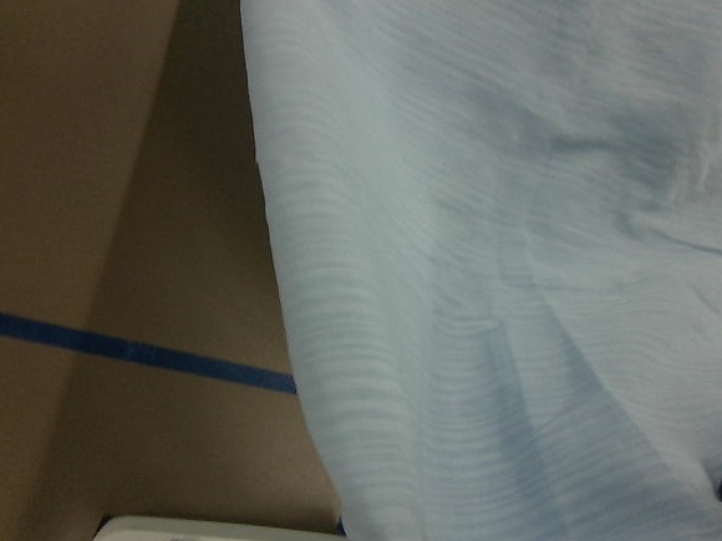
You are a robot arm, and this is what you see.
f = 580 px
depth from camera for point (x=92, y=91)
Answer in cm. 25.5
Given point (x=352, y=414) and point (x=4, y=182), return the one farther from the camera. point (x=4, y=182)
Let me know how far beyond point (x=309, y=350) point (x=161, y=284) sits along the viewing direction. Answer in cm. 9.7
Next, the distance between point (x=161, y=284) and point (x=66, y=148). Answer in cm. 7.2
distance from camera to point (x=66, y=148)? Answer in cm. 25.5
Guess how far point (x=133, y=75) is from the lens. Answer in cm. 25.9
Measure how far point (x=352, y=414) and point (x=309, y=350) are from each other. Answer in cm. 2.4
